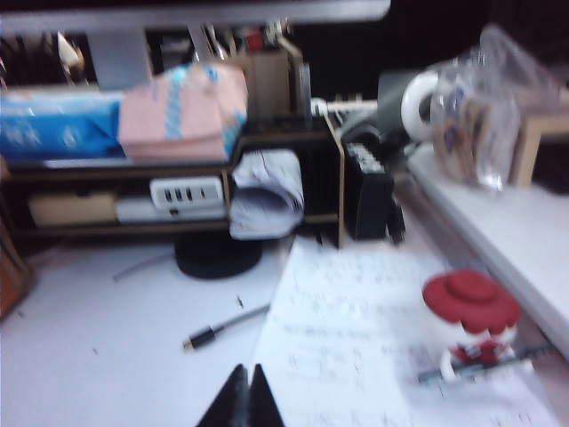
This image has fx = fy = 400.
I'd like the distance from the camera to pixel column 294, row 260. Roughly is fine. 463 mm
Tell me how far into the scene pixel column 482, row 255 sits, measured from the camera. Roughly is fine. 404 mm
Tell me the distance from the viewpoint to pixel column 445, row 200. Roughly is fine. 473 mm
